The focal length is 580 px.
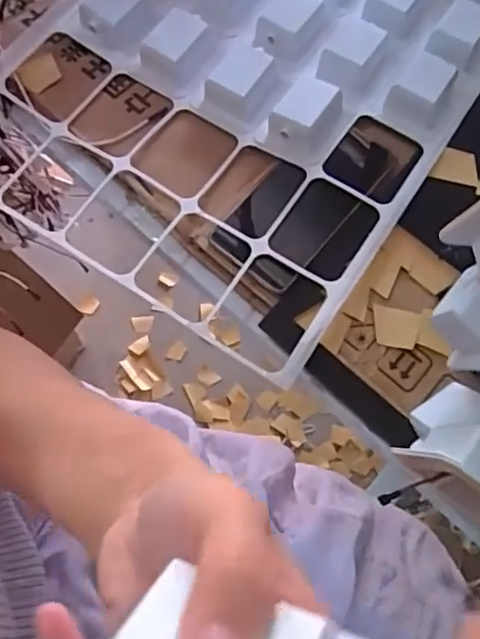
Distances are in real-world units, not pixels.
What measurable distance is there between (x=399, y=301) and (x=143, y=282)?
0.746m

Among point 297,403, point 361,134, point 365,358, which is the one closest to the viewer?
point 365,358

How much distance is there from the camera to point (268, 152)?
481 mm

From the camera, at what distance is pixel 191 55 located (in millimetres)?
496

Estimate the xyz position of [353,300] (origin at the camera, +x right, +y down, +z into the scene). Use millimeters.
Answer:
(88, -15, 447)

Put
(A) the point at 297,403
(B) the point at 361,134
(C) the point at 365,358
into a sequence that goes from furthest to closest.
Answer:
(A) the point at 297,403 > (B) the point at 361,134 > (C) the point at 365,358

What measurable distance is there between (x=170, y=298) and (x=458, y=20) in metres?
0.715

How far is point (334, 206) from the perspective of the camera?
0.467 m

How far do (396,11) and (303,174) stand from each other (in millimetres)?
183

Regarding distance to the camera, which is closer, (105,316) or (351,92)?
(351,92)

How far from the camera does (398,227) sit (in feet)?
1.496

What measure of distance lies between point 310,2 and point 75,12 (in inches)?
8.23

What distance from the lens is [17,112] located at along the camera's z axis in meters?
0.503

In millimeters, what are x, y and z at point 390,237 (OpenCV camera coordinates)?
(120, -66, 455)

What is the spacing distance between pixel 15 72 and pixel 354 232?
1.062 ft

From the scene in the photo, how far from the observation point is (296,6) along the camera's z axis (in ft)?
1.679

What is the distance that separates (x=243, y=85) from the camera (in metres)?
0.475

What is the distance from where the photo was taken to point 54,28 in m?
0.504

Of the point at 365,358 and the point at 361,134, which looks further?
the point at 361,134

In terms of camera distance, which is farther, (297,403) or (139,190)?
(297,403)

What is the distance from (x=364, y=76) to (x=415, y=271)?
18.1 centimetres

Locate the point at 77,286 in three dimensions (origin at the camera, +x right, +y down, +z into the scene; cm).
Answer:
(-29.7, -6.3, 106.3)

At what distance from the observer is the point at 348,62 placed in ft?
1.571
